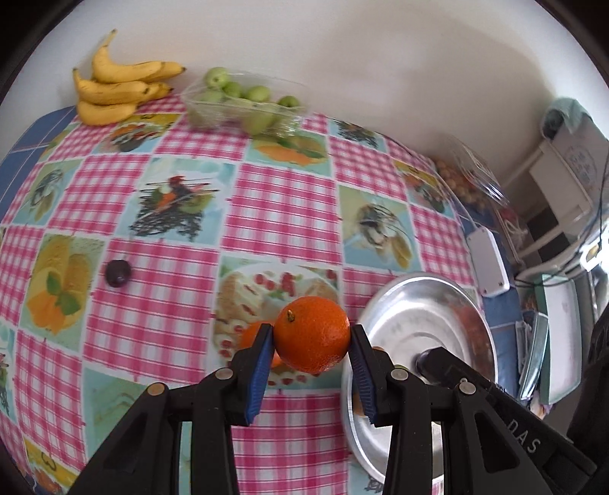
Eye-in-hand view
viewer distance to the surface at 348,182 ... 29.6 cm.
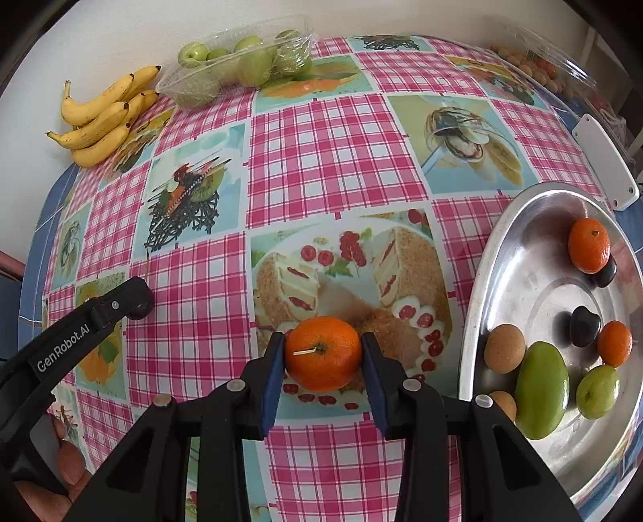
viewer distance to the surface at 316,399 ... 12.3 cm.
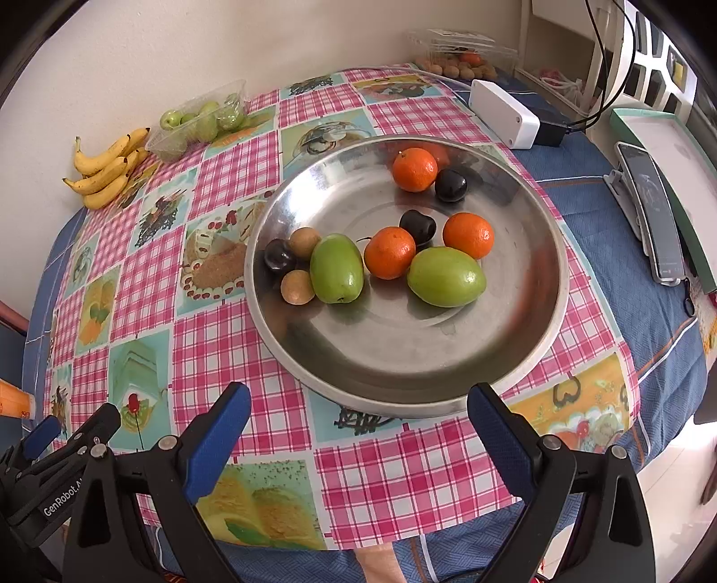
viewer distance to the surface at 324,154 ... 21.8 cm.
